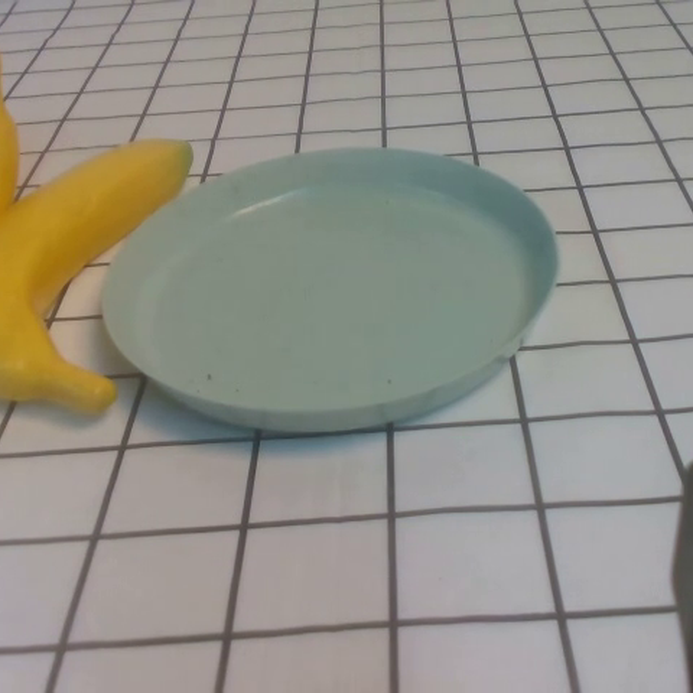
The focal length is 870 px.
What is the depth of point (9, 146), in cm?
37.2
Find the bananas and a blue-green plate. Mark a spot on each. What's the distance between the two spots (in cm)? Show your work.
Bananas: at (59, 244), depth ≈ 36.2 cm
Blue-green plate: at (324, 282), depth ≈ 37.5 cm
Difference in the image plane ≈ 10.8 cm
Depth difference = 37.5 − 36.2 = 1.3 cm
Total distance = √(difference in the image plane² + depth difference²) = √(10.8² + 1.3²) = 10.9 cm
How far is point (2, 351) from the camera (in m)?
0.31
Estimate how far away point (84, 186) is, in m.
0.38
